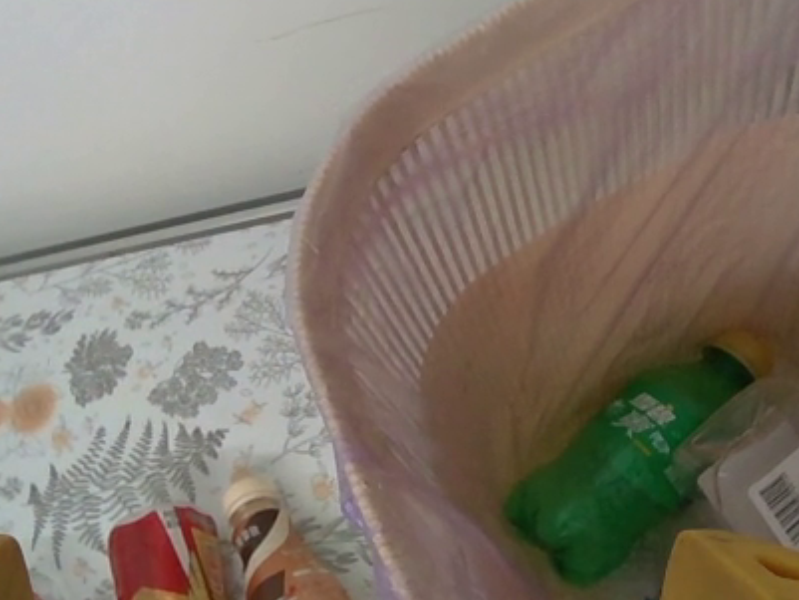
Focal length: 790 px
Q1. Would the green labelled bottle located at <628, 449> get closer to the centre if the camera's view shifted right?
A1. Yes.

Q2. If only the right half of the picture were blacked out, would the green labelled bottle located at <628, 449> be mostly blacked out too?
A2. Yes.

